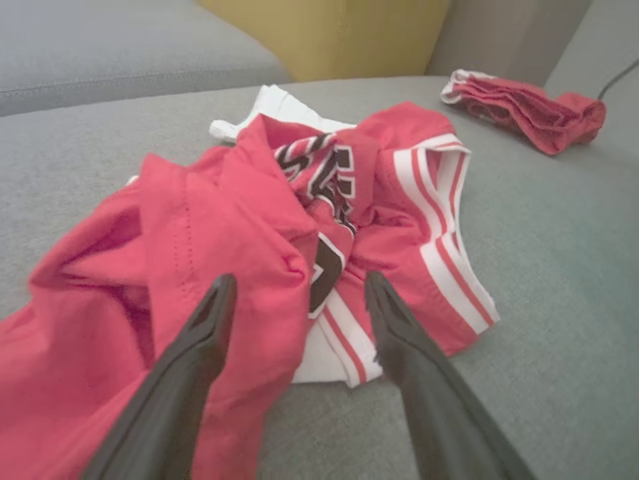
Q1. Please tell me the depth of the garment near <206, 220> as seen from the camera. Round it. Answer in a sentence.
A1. It's about 11 cm away.

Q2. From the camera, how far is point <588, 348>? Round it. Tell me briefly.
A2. Looks like 20 cm.

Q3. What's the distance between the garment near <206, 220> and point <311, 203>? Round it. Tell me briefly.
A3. 7 cm

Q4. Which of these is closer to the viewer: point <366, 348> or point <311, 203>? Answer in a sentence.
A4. I'd say point <366, 348>.

